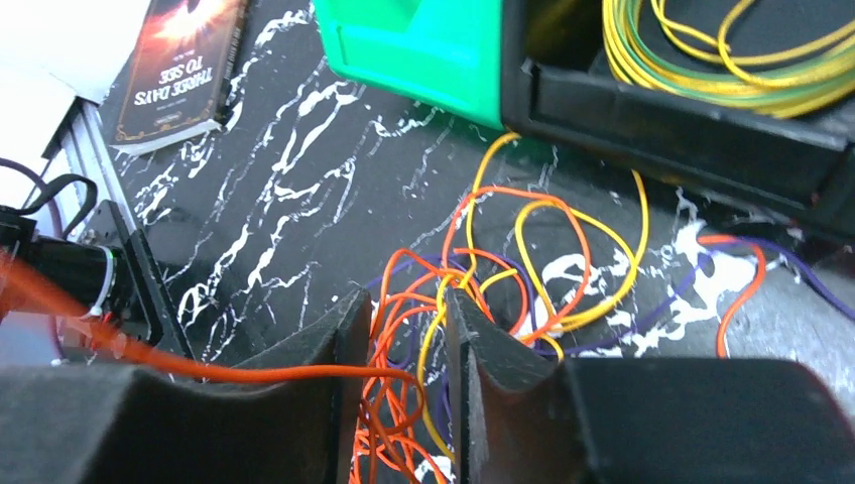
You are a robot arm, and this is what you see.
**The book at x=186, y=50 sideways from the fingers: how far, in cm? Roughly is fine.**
left: 22 cm

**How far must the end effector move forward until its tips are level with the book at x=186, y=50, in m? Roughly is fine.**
0.33 m

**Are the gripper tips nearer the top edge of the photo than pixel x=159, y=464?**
yes

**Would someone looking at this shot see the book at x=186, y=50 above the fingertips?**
yes

